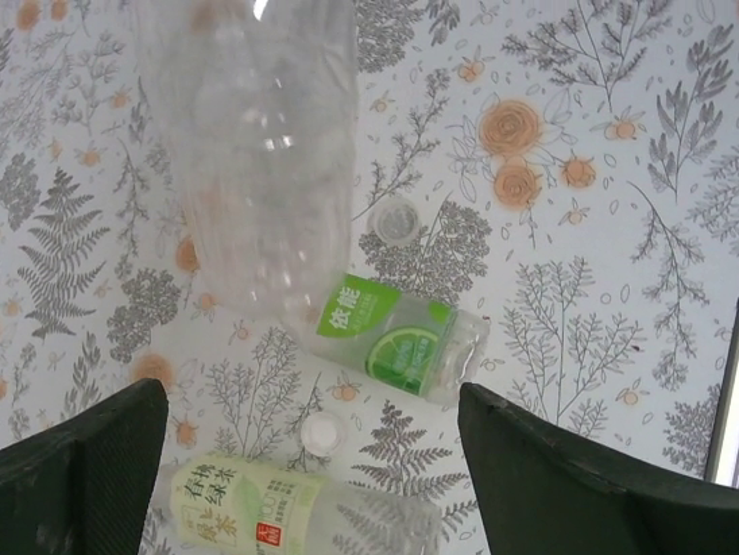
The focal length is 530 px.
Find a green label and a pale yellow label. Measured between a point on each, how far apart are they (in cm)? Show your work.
Green label: at (359, 304), depth ≈ 32.1 cm
Pale yellow label: at (243, 507), depth ≈ 33.0 cm
Gap in the image plane ≈ 14.5 cm
Depth gap = 33.0 - 32.1 = 0.9 cm
Straight-line distance = sqrt(gap in the image plane^2 + depth gap^2) = sqrt(14.5^2 + 0.9^2) = 14.5 cm
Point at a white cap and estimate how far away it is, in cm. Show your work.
Position in the image: (324, 431)
Opposite edges: (323, 412), (323, 457)
Size in the image = 457 - 412 = 45 px
Real size ≈ 3.1 cm
Distance from the camera = focal length * real size / size in the image = 530 * 3.1 / 45 = 36.5 cm
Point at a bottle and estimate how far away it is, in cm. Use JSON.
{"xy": [368, 540], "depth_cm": 33.1}
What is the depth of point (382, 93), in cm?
39.4
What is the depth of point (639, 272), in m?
0.325
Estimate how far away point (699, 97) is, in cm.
32.6
